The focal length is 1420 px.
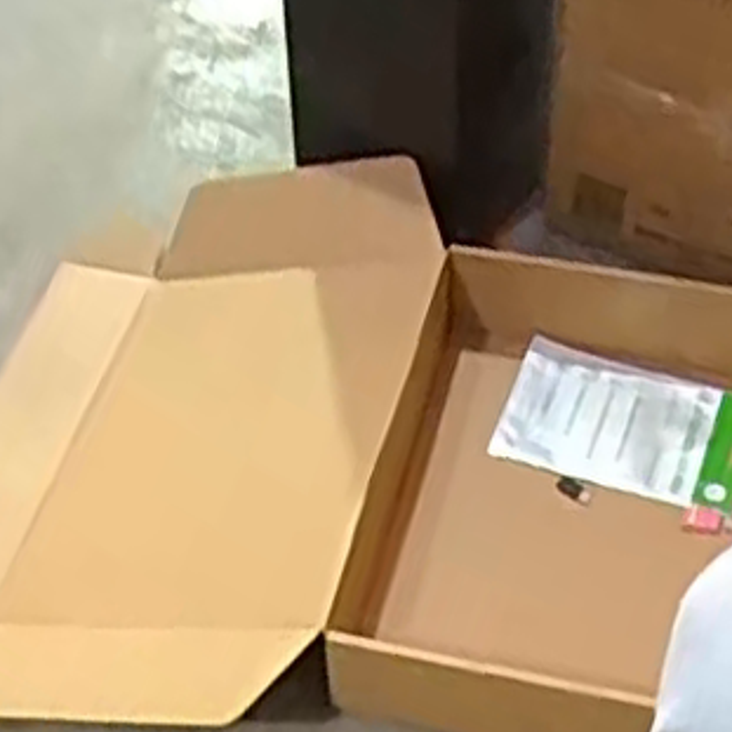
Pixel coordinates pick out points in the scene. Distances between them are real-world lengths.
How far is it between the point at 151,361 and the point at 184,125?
33.6cm

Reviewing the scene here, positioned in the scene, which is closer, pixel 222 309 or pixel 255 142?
pixel 222 309

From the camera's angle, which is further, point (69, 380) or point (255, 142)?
point (255, 142)

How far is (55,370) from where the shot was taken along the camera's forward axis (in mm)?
1105

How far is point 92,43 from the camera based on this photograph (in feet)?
4.570

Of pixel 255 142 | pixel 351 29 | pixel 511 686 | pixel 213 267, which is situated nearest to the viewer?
pixel 511 686

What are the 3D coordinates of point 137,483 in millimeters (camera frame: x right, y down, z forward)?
(-170, 88, 1057)

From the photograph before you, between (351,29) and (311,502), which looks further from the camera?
(351,29)

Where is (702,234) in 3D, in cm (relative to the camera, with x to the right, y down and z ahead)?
(28.4, -11.0, 121.8)

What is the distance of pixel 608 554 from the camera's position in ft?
3.324

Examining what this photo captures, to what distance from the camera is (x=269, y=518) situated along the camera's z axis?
0.969m

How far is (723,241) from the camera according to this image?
1204mm

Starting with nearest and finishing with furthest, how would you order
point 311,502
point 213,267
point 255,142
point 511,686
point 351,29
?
point 511,686, point 311,502, point 351,29, point 213,267, point 255,142

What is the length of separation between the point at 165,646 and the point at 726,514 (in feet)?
1.365

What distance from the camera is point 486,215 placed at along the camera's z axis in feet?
3.933

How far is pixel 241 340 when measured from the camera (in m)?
1.097

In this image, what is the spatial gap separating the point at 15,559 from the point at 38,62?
1.844 ft

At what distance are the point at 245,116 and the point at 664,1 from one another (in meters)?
0.452

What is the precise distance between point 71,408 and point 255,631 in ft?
0.981

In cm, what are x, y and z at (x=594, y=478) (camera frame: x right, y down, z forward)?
(16.9, 8.4, 105.3)

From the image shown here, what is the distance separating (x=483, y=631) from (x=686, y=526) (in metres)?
0.174

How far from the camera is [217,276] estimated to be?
45.32 inches

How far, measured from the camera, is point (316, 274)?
111.7 centimetres
